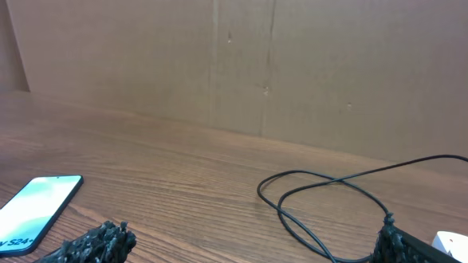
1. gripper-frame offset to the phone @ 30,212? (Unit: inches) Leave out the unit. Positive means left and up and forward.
(+11.9, -6.3, +8.0)
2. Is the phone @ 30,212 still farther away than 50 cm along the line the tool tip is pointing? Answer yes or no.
no
